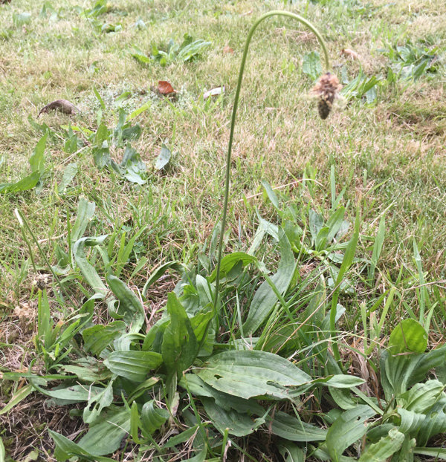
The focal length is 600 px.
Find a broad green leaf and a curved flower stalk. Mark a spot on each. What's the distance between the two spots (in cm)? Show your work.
Broad green leaf: pixel (252, 373), depth ~ 34.3 cm
Curved flower stalk: pixel (318, 90), depth ~ 28.6 cm
Difference across the image ~ 15.1 cm
Depth difference = 34.3 - 28.6 = 5.7 cm
Total distance = sqrt(difference across the image**2 + depth difference**2) = sqrt(15.1**2 + 5.7**2) = 16.1 cm
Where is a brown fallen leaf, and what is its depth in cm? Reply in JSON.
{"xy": [59, 107], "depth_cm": 65.7}
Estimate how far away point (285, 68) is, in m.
0.737
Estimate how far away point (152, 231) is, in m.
0.467
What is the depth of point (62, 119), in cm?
63.6
